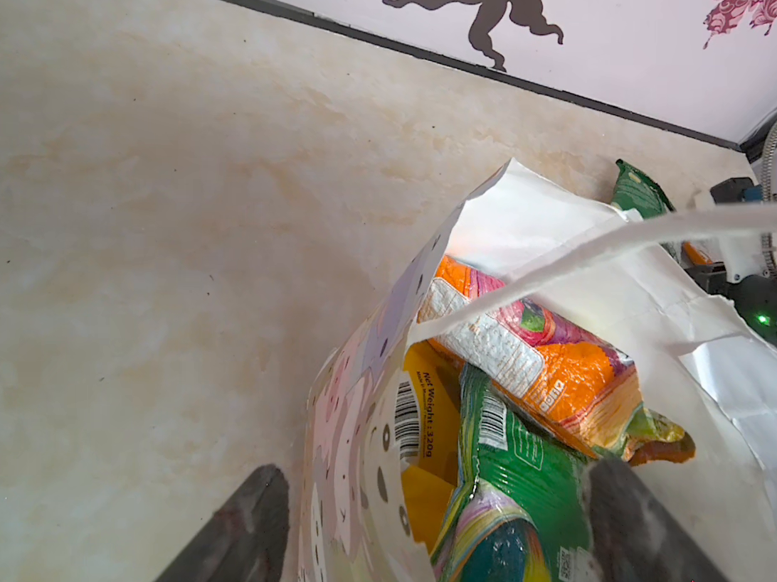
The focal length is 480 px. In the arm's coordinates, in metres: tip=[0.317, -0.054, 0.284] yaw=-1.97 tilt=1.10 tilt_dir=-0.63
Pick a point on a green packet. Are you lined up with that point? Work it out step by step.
Green packet: at (516, 568)
Spot straight below the gripper: (257, 539)
Gap right in the picture ≈ 0.085 m
Gap up in the picture ≈ -0.013 m
Picture right, in the arm's axes = (cos(yaw), sin(yaw)) = (cos(-1.97), sin(-1.97)) = (-0.389, -0.921)
Picture up, in the arm's axes = (-sin(yaw), cos(yaw)) = (0.921, -0.389)
Move = gap right × picture right + gap up × picture up = 0.085 × (-0.389, -0.921) + (-0.013) × (0.921, -0.389) = (-0.045, -0.073) m
Target = tip + move = (0.317, -0.054) + (-0.045, -0.073) = (0.272, -0.127) m
Distance to move = √((-0.045)² + (-0.073)²) = 0.086 m
Lined up (within 0.02 m)? 0.086 ≥ 0.02, so no
